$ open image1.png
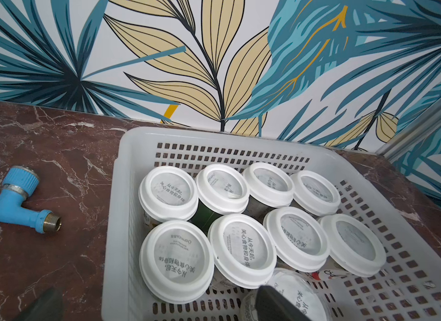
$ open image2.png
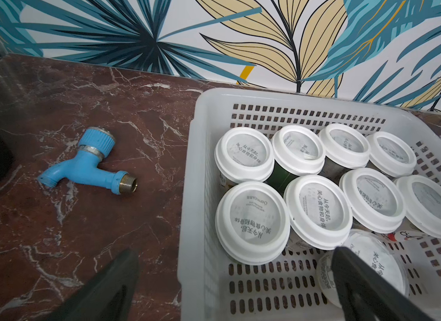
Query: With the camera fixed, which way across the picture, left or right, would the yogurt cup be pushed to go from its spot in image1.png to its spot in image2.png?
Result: right
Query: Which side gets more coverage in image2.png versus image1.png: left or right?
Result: left
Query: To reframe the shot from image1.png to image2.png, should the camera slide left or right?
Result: left
